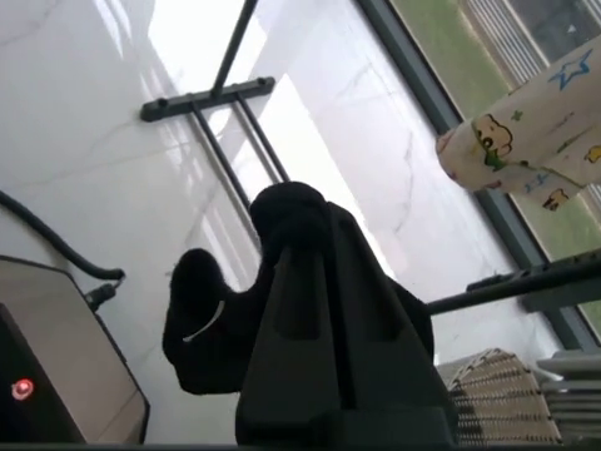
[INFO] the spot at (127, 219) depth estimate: 91.4 cm
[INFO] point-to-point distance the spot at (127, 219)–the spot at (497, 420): 85.1 cm
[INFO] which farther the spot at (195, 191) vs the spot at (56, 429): The spot at (195, 191)
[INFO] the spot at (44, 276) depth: 59.6 cm
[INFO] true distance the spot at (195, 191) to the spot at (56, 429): 59.1 cm
